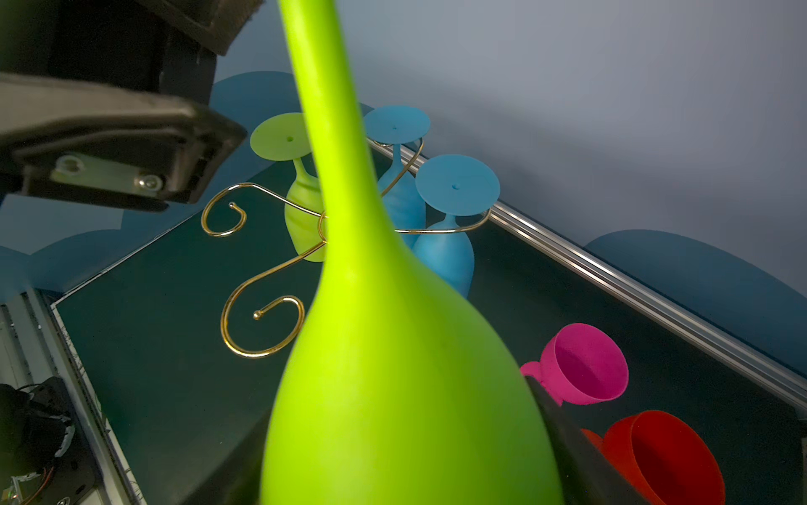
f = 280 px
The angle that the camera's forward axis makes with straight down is 33°.
